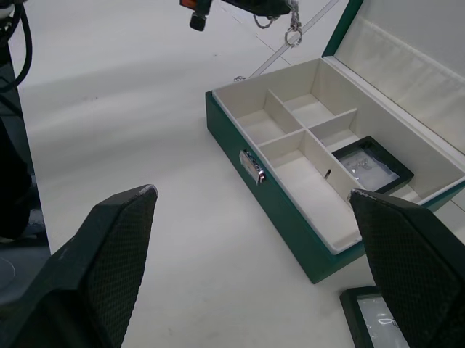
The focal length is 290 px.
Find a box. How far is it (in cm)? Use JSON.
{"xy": [288, 117], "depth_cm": 34.0}
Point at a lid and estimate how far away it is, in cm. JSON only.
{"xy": [402, 45], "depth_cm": 29.8}
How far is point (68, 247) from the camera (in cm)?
6.2
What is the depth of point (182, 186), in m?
0.31
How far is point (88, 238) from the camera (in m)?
0.06
